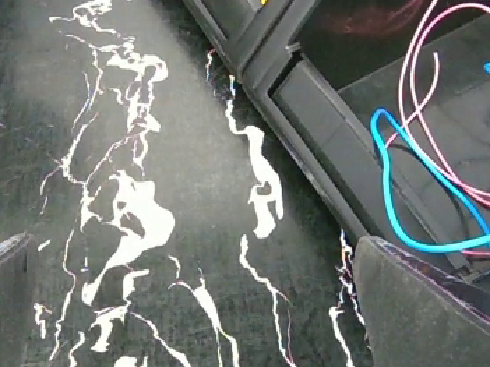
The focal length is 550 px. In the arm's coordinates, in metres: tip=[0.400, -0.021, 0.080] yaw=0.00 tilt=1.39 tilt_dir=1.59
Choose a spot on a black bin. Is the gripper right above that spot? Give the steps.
Black bin: at (355, 60)
Going straight down, the gripper lands at: (219, 317)
Gap right in the image: about 0.062 m
Gap up in the image: about 0.097 m
Image right, in the arm's axes = (cos(yaw), sin(yaw)) = (cos(0.00), sin(0.00)) = (1.000, 0.000)
Image up, in the arm's axes = (-sin(yaw), cos(yaw)) = (0.000, 1.000)
Move = gap right * image right + gap up * image up = 0.062 * (1.000, 0.000) + 0.097 * (0.000, 1.000) = (0.062, 0.097) m
Target = tip + move = (0.400, -0.021) + (0.062, 0.097) = (0.462, 0.076) m
Length of the move = sqrt(0.062^2 + 0.097^2) = 0.115 m
Lined up (within 0.02 m)? 0.115 >= 0.02, so no
